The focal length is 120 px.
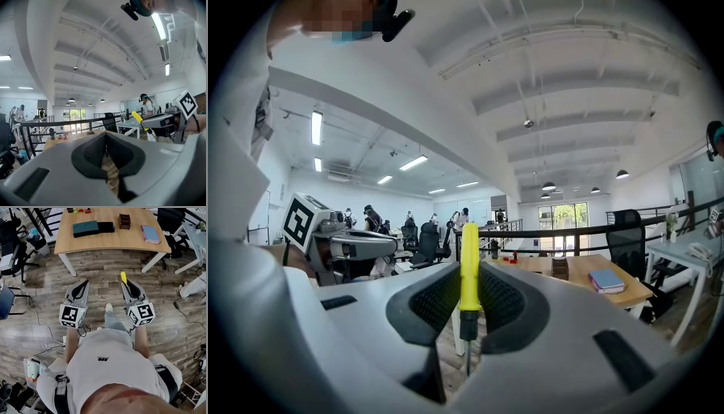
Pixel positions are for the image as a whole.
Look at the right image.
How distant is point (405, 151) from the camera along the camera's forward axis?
390.6cm

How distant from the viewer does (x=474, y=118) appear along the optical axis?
8.168 feet

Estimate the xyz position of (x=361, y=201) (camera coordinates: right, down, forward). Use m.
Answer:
(-5.060, -0.035, 4.618)

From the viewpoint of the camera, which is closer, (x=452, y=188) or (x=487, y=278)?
(x=487, y=278)

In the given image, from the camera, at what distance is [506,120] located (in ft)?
9.969

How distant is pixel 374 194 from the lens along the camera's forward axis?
519.1cm

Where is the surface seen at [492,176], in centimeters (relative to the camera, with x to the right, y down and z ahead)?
(61.8, -71.0, 316.2)

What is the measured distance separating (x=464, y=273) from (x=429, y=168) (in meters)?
6.029

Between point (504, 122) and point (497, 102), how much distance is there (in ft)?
3.322

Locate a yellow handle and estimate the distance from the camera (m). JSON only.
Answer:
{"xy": [470, 266], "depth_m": 0.107}

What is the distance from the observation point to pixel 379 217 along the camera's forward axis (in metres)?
2.170

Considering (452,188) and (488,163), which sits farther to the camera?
(452,188)

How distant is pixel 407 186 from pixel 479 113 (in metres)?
5.398

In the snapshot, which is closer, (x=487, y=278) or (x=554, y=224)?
(x=487, y=278)

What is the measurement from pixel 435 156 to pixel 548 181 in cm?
442.9

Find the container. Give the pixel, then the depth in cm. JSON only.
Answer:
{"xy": [559, 268], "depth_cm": 64.7}

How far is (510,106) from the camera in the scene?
250.4 cm

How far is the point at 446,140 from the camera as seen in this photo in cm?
164.5

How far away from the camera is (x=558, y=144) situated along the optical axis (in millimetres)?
3765
